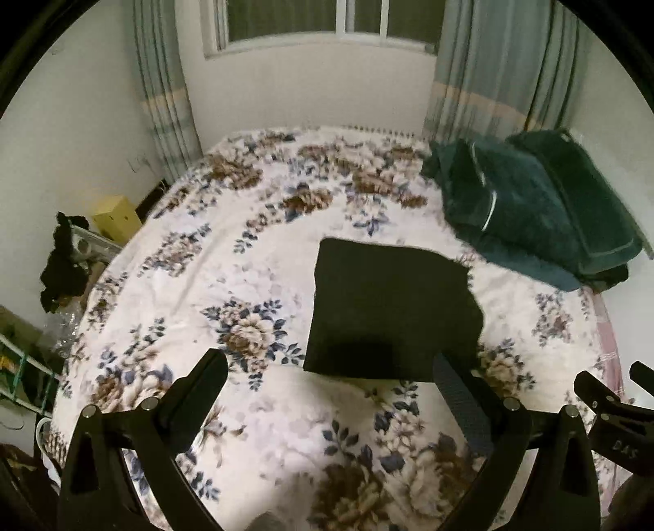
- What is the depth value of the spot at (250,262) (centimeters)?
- That's 55.1 centimeters.
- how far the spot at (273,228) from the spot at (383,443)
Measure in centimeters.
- Approximately 53.5 centimeters.
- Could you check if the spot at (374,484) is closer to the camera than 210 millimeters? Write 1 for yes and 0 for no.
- 0
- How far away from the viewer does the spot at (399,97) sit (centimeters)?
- It's 98.7 centimeters away.
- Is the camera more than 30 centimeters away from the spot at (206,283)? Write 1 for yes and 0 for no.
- 1
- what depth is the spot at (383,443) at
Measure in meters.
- Depth: 0.352 meters.
